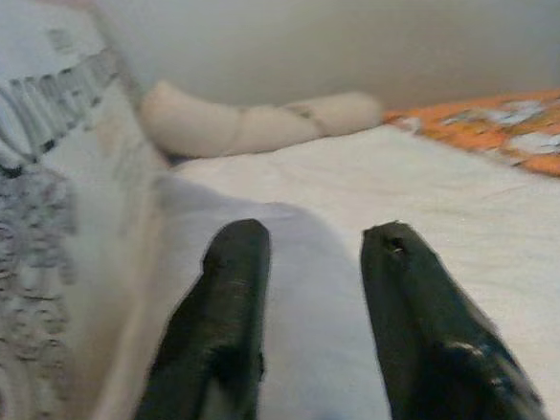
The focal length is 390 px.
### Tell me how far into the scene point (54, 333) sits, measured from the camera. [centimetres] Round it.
About 21 cm

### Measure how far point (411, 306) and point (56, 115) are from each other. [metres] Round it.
About 0.37 m

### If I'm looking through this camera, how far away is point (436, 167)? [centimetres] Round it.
About 89 cm

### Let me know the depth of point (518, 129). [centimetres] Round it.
About 106 cm

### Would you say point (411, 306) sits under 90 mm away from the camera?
Yes

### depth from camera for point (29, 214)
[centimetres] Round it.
About 22 cm

